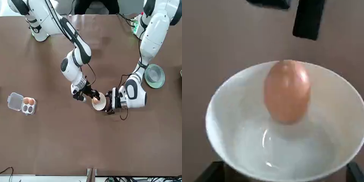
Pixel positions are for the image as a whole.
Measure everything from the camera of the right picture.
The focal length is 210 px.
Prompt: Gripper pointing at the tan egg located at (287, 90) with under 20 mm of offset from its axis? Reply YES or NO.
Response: NO

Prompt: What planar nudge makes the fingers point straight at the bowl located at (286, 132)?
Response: left by 3 mm, up by 14 mm

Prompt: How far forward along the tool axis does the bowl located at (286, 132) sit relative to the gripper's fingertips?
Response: 38 mm

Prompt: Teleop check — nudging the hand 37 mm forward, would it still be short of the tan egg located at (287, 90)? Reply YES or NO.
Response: NO

